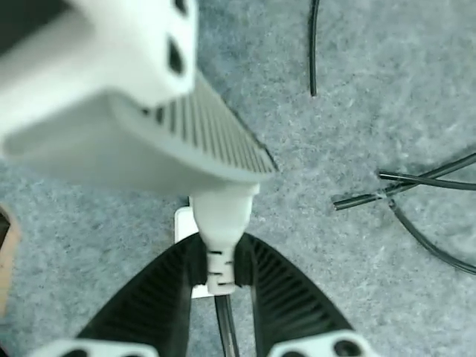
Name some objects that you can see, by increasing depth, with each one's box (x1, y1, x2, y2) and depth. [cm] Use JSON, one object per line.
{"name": "cardboard piece", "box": [0, 205, 20, 318], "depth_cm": 18.5}
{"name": "black cable", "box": [309, 0, 320, 97], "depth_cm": 19.4}
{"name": "black cable", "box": [378, 171, 476, 190], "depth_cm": 20.2}
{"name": "black cable", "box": [389, 199, 476, 274], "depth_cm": 21.0}

